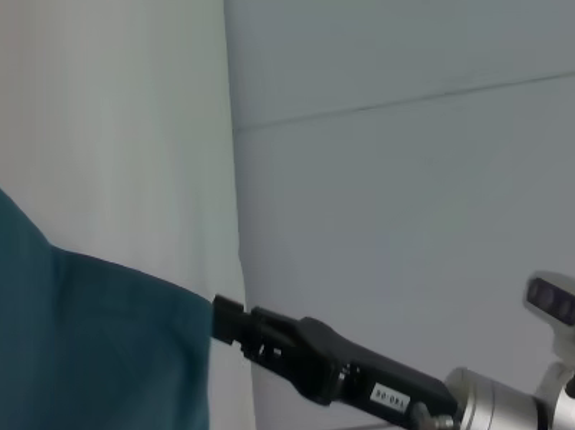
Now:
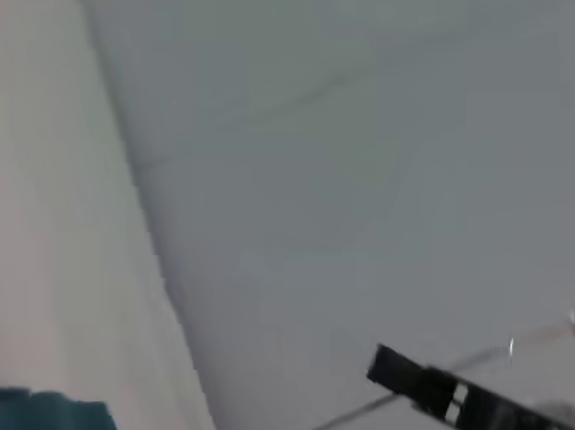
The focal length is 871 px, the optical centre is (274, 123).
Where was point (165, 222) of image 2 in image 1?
[252, 187]
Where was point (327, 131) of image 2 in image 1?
[433, 140]
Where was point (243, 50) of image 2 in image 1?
[368, 41]
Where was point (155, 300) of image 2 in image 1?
[229, 257]
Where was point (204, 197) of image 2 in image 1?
[295, 172]
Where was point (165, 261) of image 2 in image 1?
[243, 224]
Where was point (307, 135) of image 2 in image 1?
[412, 139]
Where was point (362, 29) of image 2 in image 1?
[492, 48]
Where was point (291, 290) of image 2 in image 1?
[359, 285]
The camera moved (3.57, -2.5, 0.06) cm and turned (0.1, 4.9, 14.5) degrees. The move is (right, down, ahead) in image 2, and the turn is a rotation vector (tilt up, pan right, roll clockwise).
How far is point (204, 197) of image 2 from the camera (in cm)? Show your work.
Match in image 1: (295, 172)
Lens distortion: small
With the camera's turn undone = (295, 172) rotated by (-0.1, -4.9, -14.5) degrees = (233, 176)
Disparity in x = 233 − 204 = 29 px
Pixels from centre = 233 − 274 = -41 px
Depth = (focal length × move right − pixels from centre × move ahead) / disparity = (871 × 3.57 − (-41) × 0.06) / 29 = (3109.47 − (-2.46)) / 29 = 3111.93 / 29 = 107.3 cm
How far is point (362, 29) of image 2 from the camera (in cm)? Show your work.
Match in image 1: (492, 48)
Lens distortion: small
With the camera's turn undone = (492, 48) rotated by (-0.1, -4.9, -14.5) degrees = (390, 9)
Disparity in x = 390 − 362 = 28 px
Pixels from centre = 390 − 274 = 116 px
Depth = (focal length × move right − pixels from centre × move ahead) / disparity = (871 × 3.57 − 116 × 0.06) / 28 = (3109.47 − 6.96) / 28 = 3102.51 / 28 = 110.8 cm
